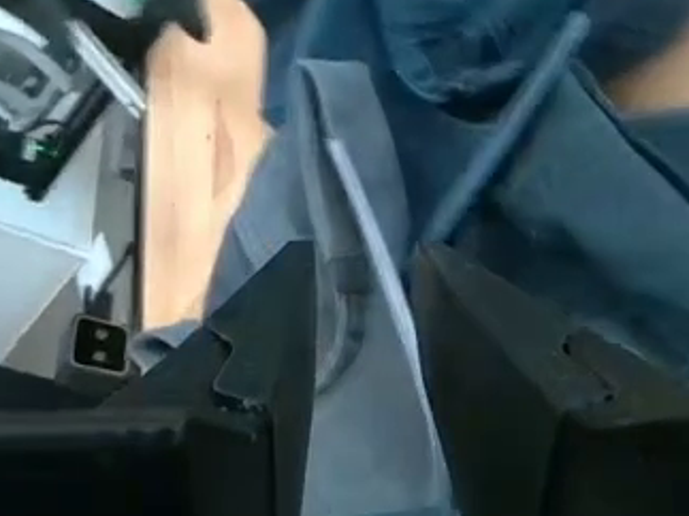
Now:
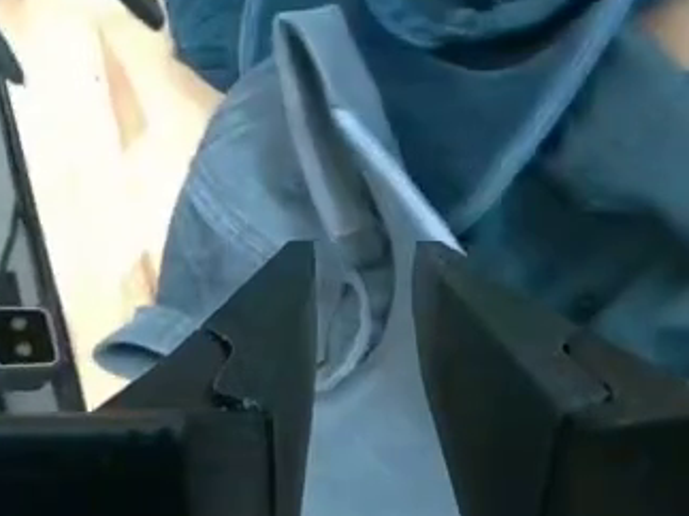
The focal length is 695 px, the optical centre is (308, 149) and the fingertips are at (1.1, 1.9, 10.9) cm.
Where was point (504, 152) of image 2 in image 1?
[461, 184]
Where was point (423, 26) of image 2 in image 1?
[436, 84]
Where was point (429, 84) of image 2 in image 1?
[438, 136]
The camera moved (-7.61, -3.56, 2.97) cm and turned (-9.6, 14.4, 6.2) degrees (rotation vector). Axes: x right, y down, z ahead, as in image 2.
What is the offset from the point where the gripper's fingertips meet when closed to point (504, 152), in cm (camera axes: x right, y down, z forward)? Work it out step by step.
Match in image 1: (461, 184)
Lens distortion: small
Corrected for the turn = (461, 184) rotated by (9.6, -14.4, -6.2) degrees = (281, 60)
Disparity in x = 281 - 504 = -223 px
Pixels from centre = 281 - 308 = -27 px
Depth = (focal length * move right - pixels from centre * move ahead) / disparity = (695 * (-7.61) - (-27) * 2.97) / (-223) = (-5288.95 - (-80.19)) / (-223) = -5208.76 / (-223) = 23.4 cm
Right of the camera = (x - centre x) * depth / focal length = (504 - 308) * 23.4 / 695 = 6.6 cm
Down from the camera = (y - centre y) * depth / focal length = (152 - 149) * 23.4 / 695 = 0.1 cm
Offset = (right, down, depth) - fingertips = (6.6, 0.1, 23.4) - (1.1, 1.9, 10.9) = (5.5, -1.8, 12.5) cm
Between the fingers? no
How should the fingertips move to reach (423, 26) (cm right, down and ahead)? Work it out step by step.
Match in image 1: (436, 84)
Lens distortion: small
Corrected for the turn = (436, 84) rotated by (9.6, -14.4, -6.2) degrees = (247, -39)
Disparity in x = 247 - 423 = -176 px
Pixels from centre = 247 - 308 = -61 px
Depth = (focal length * move right - pixels from centre * move ahead) / disparity = (695 * (-7.61) - (-61) * 2.97) / (-176) = (-5288.95 - (-181.17)) / (-176) = -5107.78 / (-176) = 29.0 cm
Right of the camera = (x - centre x) * depth / focal length = (423 - 308) * 29.0 / 695 = 4.8 cm
Down from the camera = (y - centre y) * depth / focal length = (26 - 149) * 29.0 / 695 = -5.1 cm
Offset = (right, down, depth) - fingertips = (4.8, -5.1, 29.0) - (1.1, 1.9, 10.9) = (3.7, -7.0, 18.1) cm
Between the fingers? no
